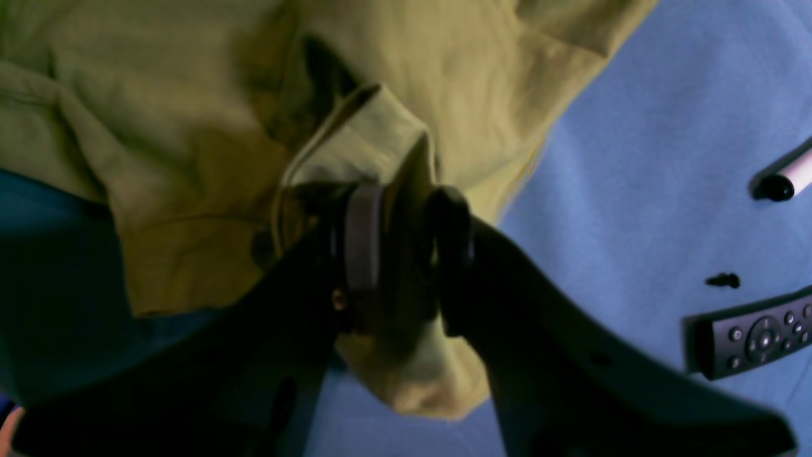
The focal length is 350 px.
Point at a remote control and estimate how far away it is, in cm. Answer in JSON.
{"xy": [753, 334], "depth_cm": 20.7}
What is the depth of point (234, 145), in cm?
13.5
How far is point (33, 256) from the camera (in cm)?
15.0
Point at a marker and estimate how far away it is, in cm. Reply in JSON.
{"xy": [782, 186], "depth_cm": 20.0}
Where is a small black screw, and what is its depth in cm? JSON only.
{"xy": [726, 280], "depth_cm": 21.1}
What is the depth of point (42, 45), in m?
0.121
